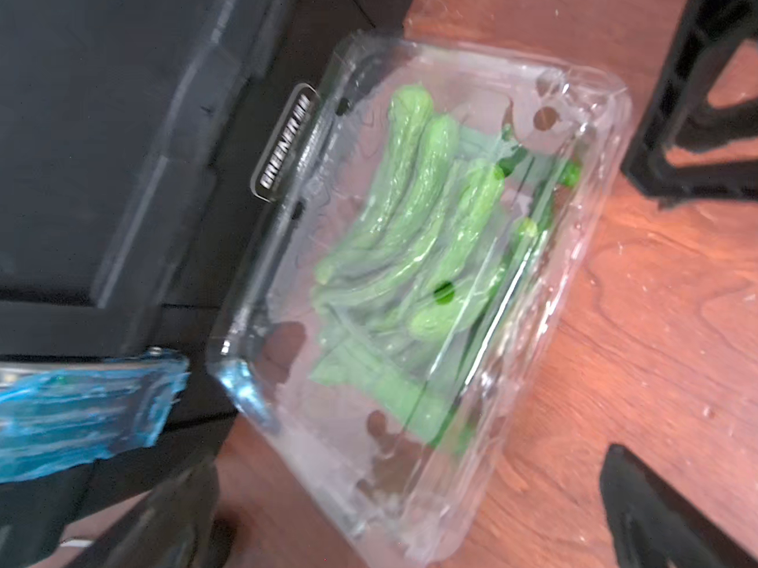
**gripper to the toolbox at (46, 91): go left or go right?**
left

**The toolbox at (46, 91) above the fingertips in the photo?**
yes

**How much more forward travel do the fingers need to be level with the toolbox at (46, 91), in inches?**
2.5

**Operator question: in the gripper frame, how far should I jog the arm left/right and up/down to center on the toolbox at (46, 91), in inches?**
4.5 left and 2.8 up

